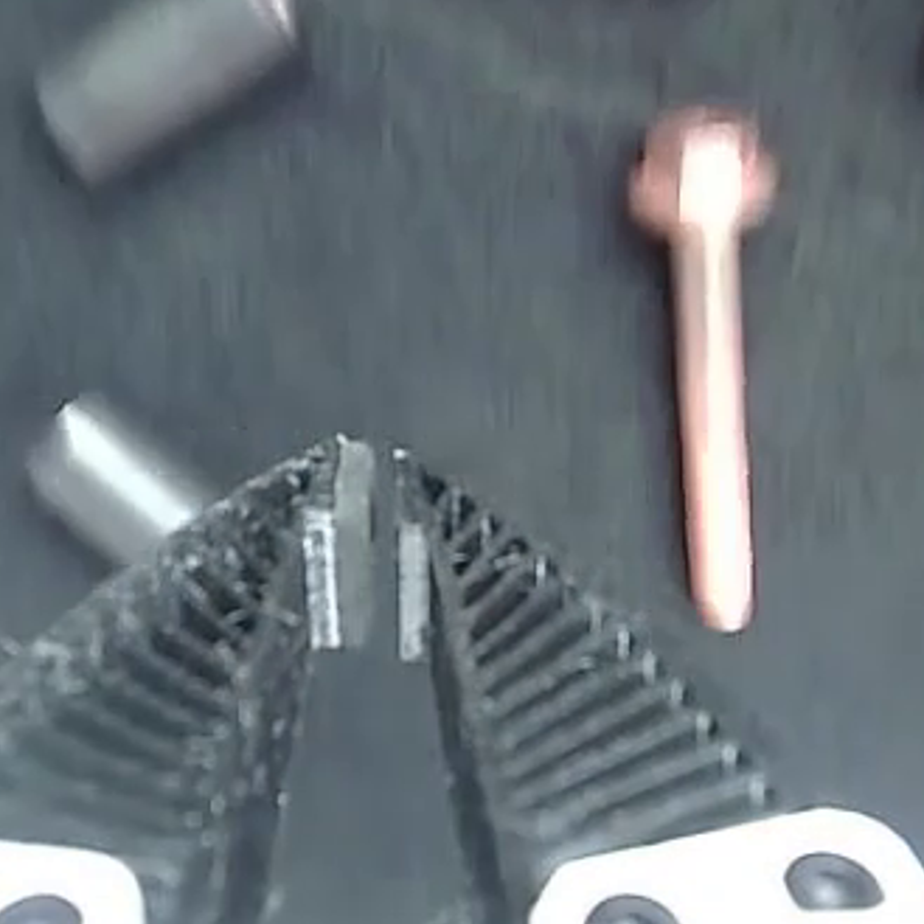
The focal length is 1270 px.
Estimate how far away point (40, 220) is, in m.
0.19
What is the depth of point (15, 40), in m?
0.18
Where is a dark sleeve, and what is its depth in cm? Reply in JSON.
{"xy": [105, 473], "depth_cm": 18.8}
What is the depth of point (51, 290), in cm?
19.7
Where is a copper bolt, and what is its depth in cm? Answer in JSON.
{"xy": [709, 358], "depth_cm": 19.0}
